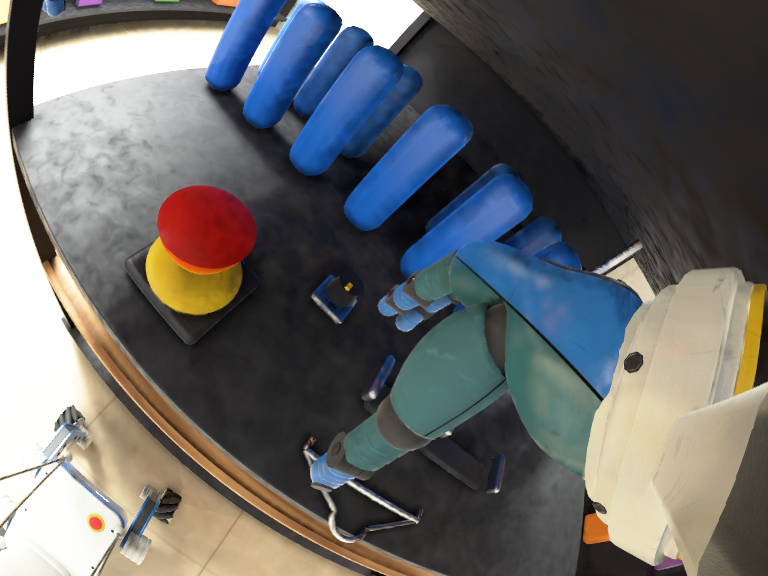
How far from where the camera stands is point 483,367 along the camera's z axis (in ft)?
0.26

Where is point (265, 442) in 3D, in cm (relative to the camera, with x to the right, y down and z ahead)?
(-12.9, 16.8, 29.5)

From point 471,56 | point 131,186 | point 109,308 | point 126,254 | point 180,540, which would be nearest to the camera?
point 109,308

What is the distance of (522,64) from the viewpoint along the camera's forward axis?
36.4 centimetres

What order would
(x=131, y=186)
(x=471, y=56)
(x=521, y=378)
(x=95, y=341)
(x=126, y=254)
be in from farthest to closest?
(x=471, y=56)
(x=95, y=341)
(x=131, y=186)
(x=126, y=254)
(x=521, y=378)

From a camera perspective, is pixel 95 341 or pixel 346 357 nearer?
pixel 346 357

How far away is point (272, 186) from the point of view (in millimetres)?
494

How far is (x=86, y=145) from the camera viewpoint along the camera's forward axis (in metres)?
0.28

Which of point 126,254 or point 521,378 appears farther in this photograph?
point 126,254

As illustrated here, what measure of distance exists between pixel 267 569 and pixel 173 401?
104.7 cm

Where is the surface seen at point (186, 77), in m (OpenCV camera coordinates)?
(-0.430, -0.459, 0.478)

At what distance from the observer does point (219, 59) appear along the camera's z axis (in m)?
0.45

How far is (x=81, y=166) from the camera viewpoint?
267 millimetres

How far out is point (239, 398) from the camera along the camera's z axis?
0.993ft

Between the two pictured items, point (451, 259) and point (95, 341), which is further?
point (95, 341)

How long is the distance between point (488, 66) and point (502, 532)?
1.60m

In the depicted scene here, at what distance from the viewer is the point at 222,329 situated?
12.94 inches

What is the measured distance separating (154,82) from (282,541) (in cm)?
142.3

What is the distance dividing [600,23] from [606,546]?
2.81 m

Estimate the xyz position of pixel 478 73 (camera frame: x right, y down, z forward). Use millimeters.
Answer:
(423, -959, 1130)

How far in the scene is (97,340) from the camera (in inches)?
18.92

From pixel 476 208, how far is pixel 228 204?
1.149 feet

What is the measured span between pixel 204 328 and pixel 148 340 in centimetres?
6.7
